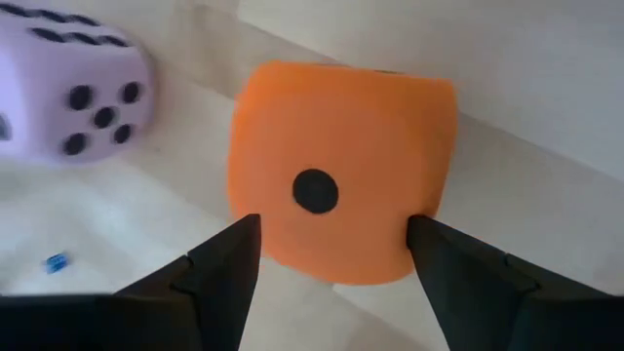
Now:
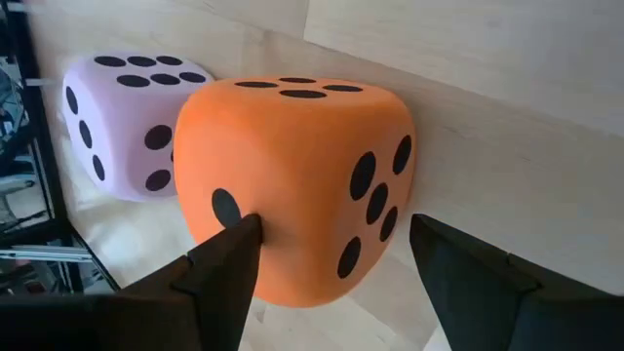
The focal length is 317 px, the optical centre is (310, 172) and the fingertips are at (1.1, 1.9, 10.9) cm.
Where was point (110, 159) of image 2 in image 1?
[22, 117]
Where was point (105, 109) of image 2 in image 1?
[17, 62]
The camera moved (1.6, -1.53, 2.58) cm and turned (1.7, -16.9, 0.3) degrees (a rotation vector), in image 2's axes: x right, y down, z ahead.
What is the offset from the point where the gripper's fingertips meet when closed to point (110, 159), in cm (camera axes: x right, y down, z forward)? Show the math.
In image 1: (22, 117)
Lens distortion: small
With the camera's turn undone = (22, 117) rotated by (-1.7, 16.9, -0.3) degrees = (160, 137)
Disparity in x = 160 − 110 = 50 px
Pixels from centre = 160 − 310 = -150 px
Depth = (focal length × move right − pixels from centre × move ahead) / disparity = (317 × 1.6 − (-150) × 2.58) / 50 = (507.2 − (-387)) / 50 = 894.2 / 50 = 17.9 cm
Right of the camera = (x − centre x) × depth / focal length = (110 − 310) × 17.9 / 317 = -11.3 cm
Down from the camera = (y − centre y) × depth / focal length = (159 − 172) × 17.9 / 317 = -0.7 cm
From the fingertips = (right, down, depth) − fingertips = (-11.3, -0.7, 17.9) − (1.1, 1.9, 10.9) = (-12.4, -2.6, 7.0) cm
Between the fingers? no
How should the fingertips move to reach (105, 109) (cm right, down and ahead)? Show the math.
In image 1: (17, 62)
Lens distortion: small
With the camera's turn undone = (17, 62) rotated by (-1.7, 16.9, -0.3) degrees = (158, 93)
Disparity in x = 158 − 105 = 53 px
Pixels from centre = 158 − 310 = -152 px
Depth = (focal length × move right − pixels from centre × move ahead) / disparity = (317 × 1.6 − (-152) × 2.58) / 53 = (507.2 − (-392.16)) / 53 = 899.36 / 53 = 17.0 cm
Right of the camera = (x − centre x) × depth / focal length = (105 − 310) × 17.0 / 317 = -11.0 cm
Down from the camera = (y − centre y) × depth / focal length = (109 − 172) × 17.0 / 317 = -3.4 cm
From the fingertips = (right, down, depth) − fingertips = (-11.0, -3.4, 17.0) − (1.1, 1.9, 10.9) = (-12.1, -5.3, 6.1) cm
Between the fingers? no
